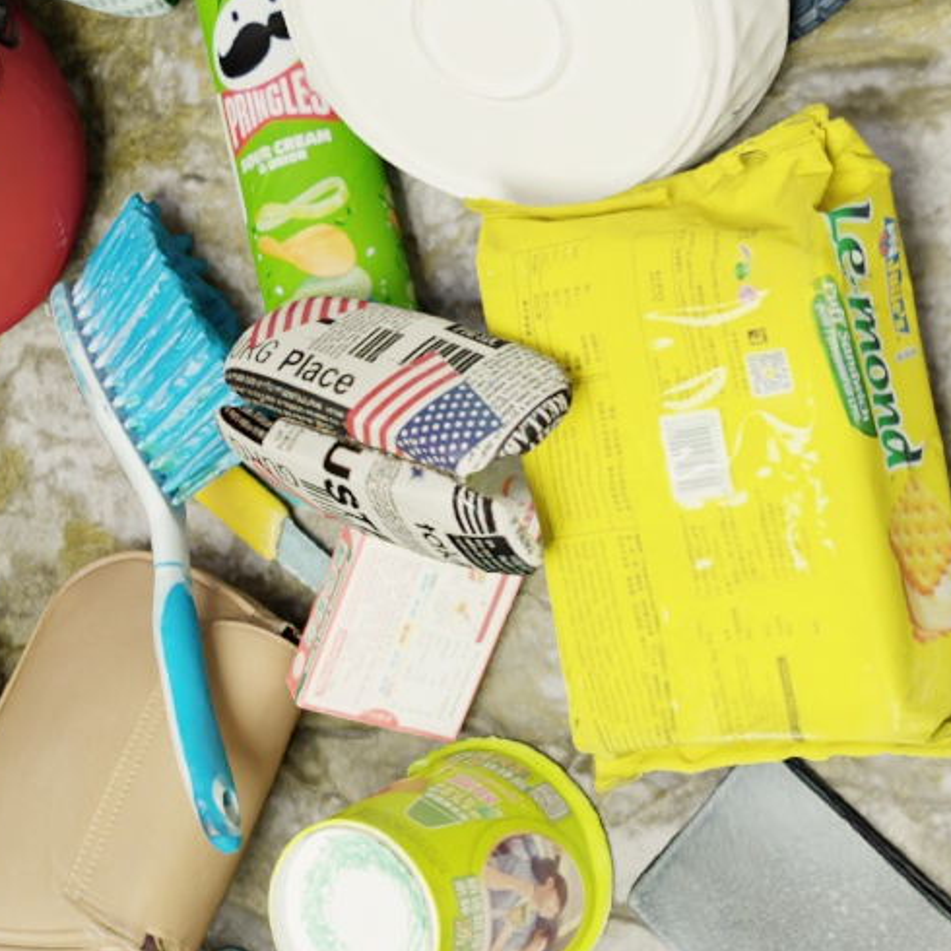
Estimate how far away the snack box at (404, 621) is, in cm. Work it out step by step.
Edge pixels: (310, 613), (490, 663)
True size ≈ 8.0 cm
Size in pixels = sqrt((490 - 310)^2 + (663 - 613)^2) = 187 px
Focal length ≈ 1780 px
Distance from the camera = focal length * true size / size in pixels = 1780 * 8.0 / 187 = 76.1 cm
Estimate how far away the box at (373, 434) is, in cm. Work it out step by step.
Edge pixels: (217, 416), (540, 520)
True size ≈ 13.3 cm
Size in pixels = sqrt((540 - 217)^2 + (520 - 416)^2) = 339 px
Distance from the camera = focal length * true size / size in pixels = 1780 * 13.3 / 339 = 69.8 cm
